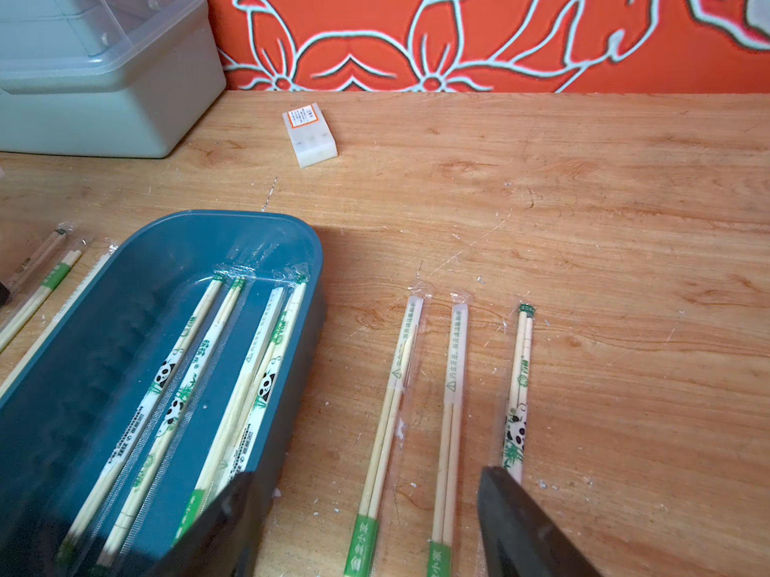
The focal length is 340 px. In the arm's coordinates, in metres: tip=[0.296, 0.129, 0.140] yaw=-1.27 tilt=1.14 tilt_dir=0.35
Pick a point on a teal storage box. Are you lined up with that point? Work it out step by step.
Teal storage box: at (50, 417)
Where the gripper would land, going straight down: (396, 536)
Offset right in the image ≈ -0.215 m
Offset up in the image ≈ 0.055 m
Image right, in the arm's axes = (cos(yaw), sin(yaw)) = (cos(-1.27), sin(-1.27)) = (0.296, -0.955)
Image up, in the arm's axes = (-sin(yaw), cos(yaw)) = (0.955, 0.296)
Move = offset right · image right + offset up · image up = -0.215 · (0.296, -0.955) + 0.055 · (0.955, 0.296) = (-0.011, 0.222) m
Target = tip + move = (0.296, 0.129) + (-0.011, 0.222) = (0.285, 0.351) m
Length of the move = √((-0.011)² + 0.222²) = 0.222 m
Lined up (within 0.02 m)? 0.222 ≥ 0.02, so no
